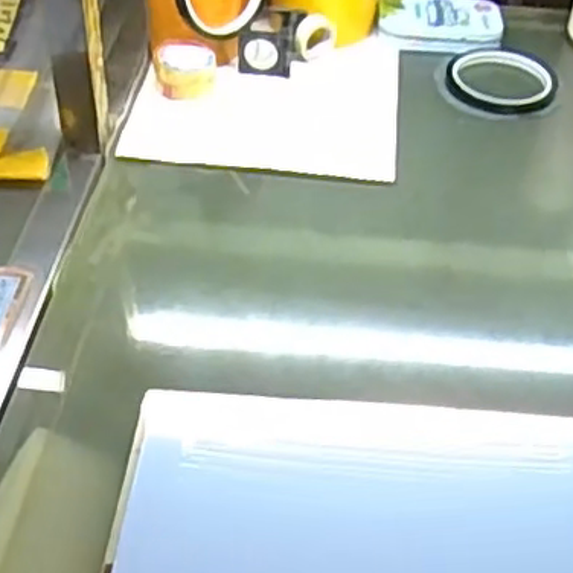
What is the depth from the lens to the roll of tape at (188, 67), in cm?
71.9
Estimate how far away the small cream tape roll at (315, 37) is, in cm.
75.6
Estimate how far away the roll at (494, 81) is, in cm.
74.7
